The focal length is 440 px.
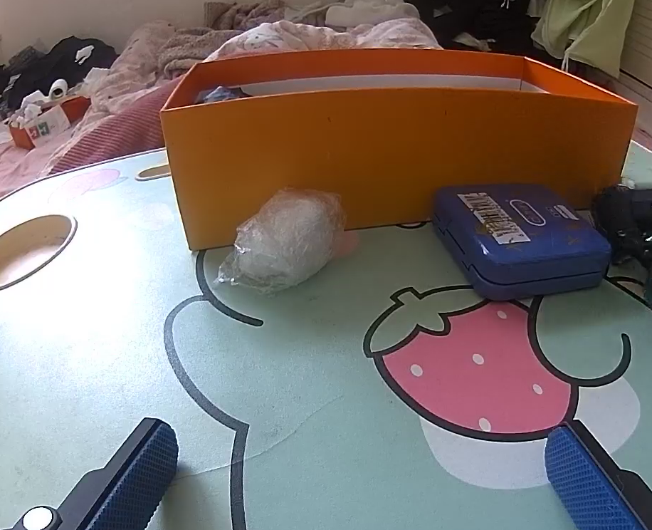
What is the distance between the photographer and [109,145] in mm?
316

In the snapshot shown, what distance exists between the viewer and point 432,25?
40.16 inches

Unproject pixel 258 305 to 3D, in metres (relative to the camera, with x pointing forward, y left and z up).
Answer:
(0.153, 0.025, -0.015)

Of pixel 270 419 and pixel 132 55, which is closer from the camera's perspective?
pixel 270 419

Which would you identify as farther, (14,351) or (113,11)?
(113,11)

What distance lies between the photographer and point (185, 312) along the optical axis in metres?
0.152

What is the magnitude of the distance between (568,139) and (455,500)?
0.548 feet

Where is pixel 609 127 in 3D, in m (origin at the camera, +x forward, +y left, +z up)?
(0.170, -0.141, 0.072)

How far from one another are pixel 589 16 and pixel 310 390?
1015mm

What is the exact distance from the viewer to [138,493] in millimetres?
77

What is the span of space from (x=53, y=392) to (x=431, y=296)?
0.143 m

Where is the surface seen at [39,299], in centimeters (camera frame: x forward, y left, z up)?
(16.4, 13.4, -1.3)

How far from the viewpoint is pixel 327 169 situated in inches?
6.74

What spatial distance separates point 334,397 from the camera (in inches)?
4.67

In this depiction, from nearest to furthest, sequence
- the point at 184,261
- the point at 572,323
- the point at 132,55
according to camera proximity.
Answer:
the point at 572,323, the point at 184,261, the point at 132,55

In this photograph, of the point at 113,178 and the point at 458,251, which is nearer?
the point at 458,251

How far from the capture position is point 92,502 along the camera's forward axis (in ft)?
0.207

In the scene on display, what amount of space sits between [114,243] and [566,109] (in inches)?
9.00

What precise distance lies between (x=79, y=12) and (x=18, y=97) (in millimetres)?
334

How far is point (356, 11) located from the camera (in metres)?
0.945

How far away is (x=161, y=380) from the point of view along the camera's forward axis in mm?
126

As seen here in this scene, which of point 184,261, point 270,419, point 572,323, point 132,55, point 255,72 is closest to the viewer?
point 270,419

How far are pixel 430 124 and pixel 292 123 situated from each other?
0.056 meters
